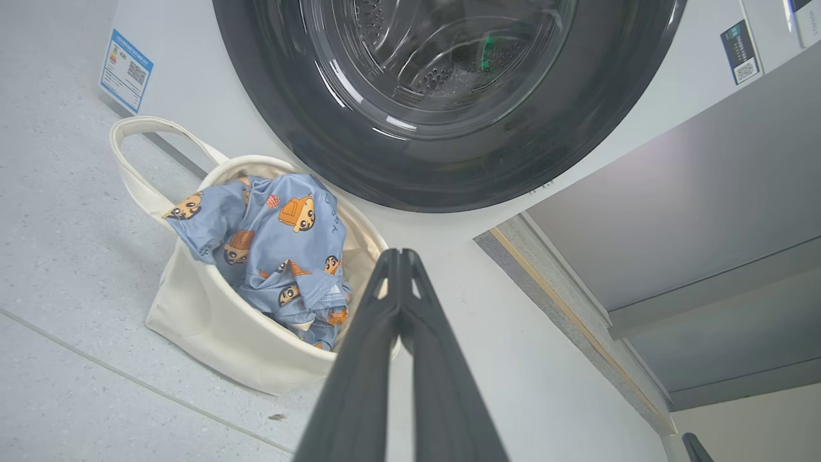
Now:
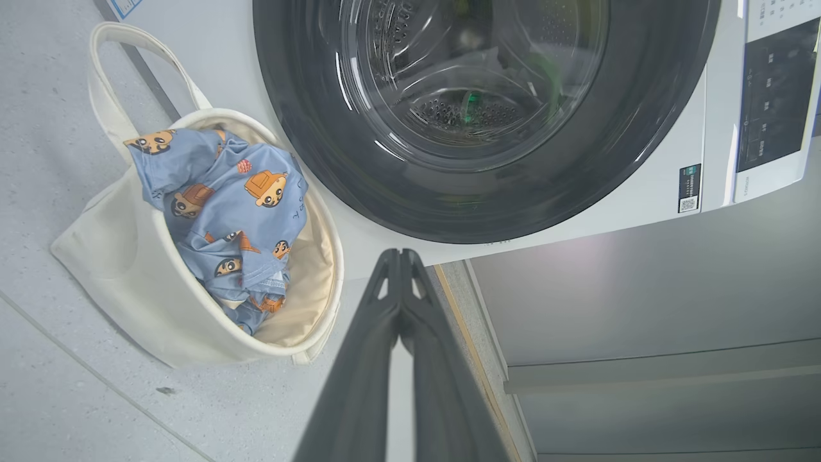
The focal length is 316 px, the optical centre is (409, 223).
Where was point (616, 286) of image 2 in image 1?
[704, 192]
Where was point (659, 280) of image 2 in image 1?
[752, 169]
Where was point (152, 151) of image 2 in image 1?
[187, 216]
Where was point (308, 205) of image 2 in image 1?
[343, 216]
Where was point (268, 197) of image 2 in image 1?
[303, 222]
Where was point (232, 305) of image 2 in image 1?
[304, 327]
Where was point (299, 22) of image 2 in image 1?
[272, 50]
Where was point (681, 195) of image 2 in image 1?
[733, 63]
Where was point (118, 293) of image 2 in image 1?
[209, 345]
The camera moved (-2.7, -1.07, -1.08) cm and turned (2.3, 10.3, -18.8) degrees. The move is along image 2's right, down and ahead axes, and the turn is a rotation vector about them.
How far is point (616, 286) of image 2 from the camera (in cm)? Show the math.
Match in image 1: (704, 192)
Lens distortion: too large to triangulate
Estimated depth ≈ 152.6 cm
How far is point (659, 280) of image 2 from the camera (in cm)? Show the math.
Match in image 1: (752, 169)
Lens distortion: too large to triangulate
Estimated depth ≈ 144.3 cm
